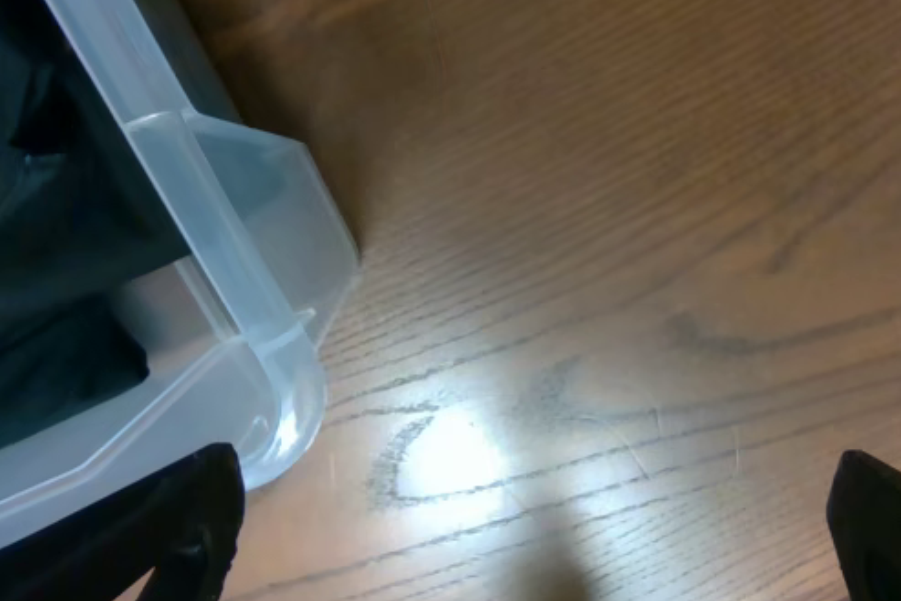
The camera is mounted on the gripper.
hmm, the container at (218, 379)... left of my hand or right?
left

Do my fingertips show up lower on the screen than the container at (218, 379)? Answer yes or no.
yes

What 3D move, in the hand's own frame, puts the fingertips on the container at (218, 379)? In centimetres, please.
15.2 cm left, 8.9 cm down and 16.3 cm forward

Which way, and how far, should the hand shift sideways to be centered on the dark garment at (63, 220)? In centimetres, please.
15.9 cm left

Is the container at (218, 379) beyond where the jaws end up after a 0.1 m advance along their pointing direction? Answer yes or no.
yes

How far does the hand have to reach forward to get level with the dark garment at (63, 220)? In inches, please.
4.5 in

